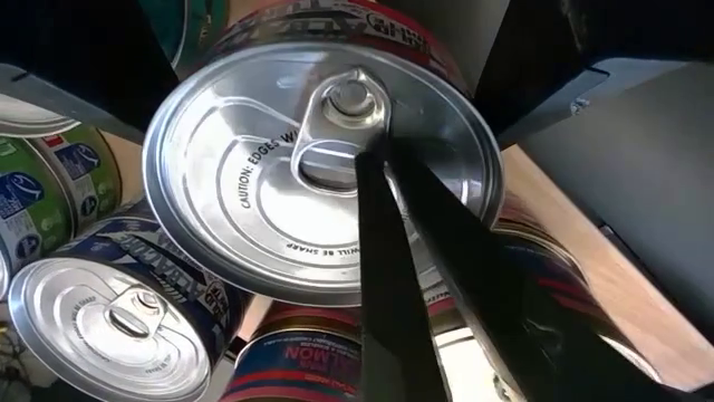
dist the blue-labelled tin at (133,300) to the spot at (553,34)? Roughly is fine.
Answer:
Going straight from the blue-labelled tin at (133,300) to the spot at (553,34) covers 15 centimeters.
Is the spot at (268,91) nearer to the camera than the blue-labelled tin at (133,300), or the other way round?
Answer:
Comparing the blue-labelled tin at (133,300) and the spot at (268,91), the smaller distance from the camera belongs to the spot at (268,91).
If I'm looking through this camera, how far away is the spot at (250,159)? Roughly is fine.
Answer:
Looking through the camera, the spot at (250,159) is about 8 centimeters away.
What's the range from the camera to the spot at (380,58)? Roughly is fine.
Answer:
From where the picture was taken, the spot at (380,58) is about 7 centimeters away.
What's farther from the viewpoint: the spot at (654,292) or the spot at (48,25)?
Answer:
Measured from the camera, the farther of the spot at (654,292) and the spot at (48,25) is the spot at (654,292).
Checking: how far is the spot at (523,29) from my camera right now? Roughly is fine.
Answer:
The depth at the spot at (523,29) is 8 centimeters.
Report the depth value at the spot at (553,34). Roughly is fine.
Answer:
The depth of the spot at (553,34) is 7 centimeters.
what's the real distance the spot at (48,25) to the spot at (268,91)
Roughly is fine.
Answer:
The segment joining the spot at (48,25) and the spot at (268,91) has a length of 4 centimeters.
